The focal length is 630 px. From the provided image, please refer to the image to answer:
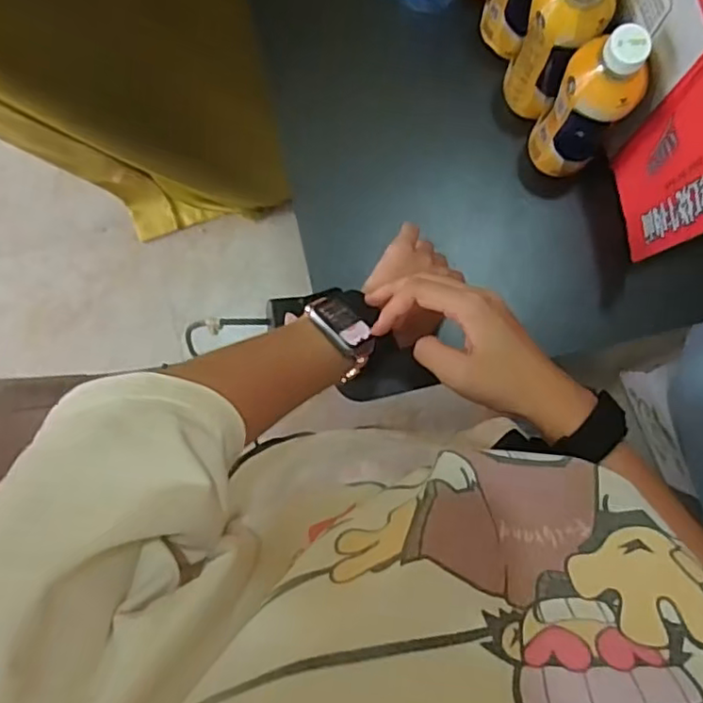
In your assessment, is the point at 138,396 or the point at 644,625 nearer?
the point at 644,625

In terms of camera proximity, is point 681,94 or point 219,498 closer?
point 219,498

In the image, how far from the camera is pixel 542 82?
59.7cm

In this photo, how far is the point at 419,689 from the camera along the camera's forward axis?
208 mm

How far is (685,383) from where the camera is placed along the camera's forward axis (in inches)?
42.93

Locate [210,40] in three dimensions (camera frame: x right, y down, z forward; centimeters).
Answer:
(-19.9, -44.4, 92.6)

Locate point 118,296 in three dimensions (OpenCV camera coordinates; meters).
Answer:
(-0.502, -0.120, 1.429)

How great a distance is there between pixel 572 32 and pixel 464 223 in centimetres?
22.0

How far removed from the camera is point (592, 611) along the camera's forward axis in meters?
0.246

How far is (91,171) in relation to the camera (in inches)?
47.90

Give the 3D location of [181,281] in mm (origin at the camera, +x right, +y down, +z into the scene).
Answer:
(-364, -152, 1412)

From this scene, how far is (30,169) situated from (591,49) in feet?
4.370

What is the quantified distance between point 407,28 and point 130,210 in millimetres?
914

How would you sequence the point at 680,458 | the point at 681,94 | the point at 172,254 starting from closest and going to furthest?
the point at 681,94 < the point at 680,458 < the point at 172,254

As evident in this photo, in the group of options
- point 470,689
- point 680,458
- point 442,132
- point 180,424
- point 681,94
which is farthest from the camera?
point 680,458

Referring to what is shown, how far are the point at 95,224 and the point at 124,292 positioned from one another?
0.528ft

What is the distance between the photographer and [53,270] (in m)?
1.446

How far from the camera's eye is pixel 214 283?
1.401 m

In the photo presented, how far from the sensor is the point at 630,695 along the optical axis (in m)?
0.209

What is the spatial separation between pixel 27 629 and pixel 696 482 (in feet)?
3.846

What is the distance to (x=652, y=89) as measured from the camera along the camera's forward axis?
493 mm

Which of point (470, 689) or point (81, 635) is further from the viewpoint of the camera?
point (81, 635)

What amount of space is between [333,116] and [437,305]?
387mm
